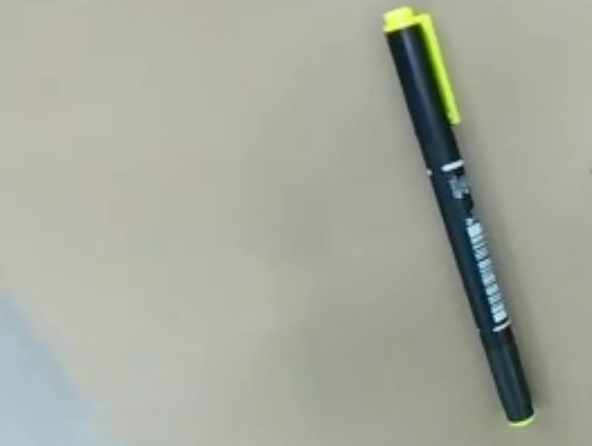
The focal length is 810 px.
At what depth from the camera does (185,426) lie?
304mm

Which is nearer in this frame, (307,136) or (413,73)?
(413,73)

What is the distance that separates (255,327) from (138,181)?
0.07 meters

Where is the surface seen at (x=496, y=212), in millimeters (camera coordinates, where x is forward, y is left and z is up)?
(244, -61, 3)

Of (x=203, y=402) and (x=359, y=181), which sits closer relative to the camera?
(x=359, y=181)

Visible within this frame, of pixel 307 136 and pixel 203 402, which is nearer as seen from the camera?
pixel 307 136

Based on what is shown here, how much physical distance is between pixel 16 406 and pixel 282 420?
1452 mm

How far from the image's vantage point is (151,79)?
0.895 feet

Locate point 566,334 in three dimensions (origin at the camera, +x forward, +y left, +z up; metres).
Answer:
(0.246, -0.085, -0.035)

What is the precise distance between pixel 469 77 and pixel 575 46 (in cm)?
3.3

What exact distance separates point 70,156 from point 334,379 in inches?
4.90

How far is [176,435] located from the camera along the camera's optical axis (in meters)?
0.31

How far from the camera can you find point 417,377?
0.27m

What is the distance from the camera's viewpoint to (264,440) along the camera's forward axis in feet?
0.96

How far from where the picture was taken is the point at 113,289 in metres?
0.30

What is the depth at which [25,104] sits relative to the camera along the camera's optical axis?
0.962 ft

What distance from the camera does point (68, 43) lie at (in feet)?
0.92
